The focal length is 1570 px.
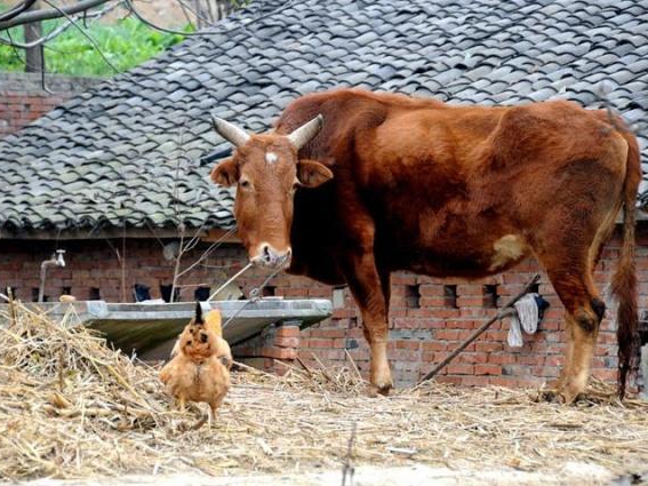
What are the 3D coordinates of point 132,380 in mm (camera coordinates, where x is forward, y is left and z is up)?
(7704, 942, -673)

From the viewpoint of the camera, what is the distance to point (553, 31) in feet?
51.1

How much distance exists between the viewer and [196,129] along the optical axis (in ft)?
53.5

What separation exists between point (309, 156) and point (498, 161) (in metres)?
1.24

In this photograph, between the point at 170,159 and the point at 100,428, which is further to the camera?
the point at 170,159

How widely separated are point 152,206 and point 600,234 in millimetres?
6549

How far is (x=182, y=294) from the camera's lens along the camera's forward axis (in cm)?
1543

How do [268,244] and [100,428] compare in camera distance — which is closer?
[100,428]

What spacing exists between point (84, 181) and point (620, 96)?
18.9ft

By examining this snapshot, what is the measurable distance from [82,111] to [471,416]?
10.9 metres

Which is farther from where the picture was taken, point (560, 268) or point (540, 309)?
point (540, 309)

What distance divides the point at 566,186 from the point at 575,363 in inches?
38.9

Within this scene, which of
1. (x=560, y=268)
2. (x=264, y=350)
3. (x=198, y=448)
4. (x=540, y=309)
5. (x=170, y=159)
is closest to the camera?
(x=198, y=448)

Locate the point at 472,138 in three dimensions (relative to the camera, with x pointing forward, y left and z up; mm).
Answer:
(9175, -867, 607)

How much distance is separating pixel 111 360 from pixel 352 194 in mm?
2229

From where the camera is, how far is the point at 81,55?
94.7ft

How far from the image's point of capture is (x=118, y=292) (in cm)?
1606

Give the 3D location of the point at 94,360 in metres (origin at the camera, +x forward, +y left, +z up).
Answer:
(7.70, 1.13, -0.58)

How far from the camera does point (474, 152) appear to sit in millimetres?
9097

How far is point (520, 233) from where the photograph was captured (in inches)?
354

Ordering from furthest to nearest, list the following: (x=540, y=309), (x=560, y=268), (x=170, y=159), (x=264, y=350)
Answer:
(x=170, y=159) > (x=540, y=309) > (x=264, y=350) > (x=560, y=268)

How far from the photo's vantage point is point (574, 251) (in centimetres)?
880

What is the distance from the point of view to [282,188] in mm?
9085
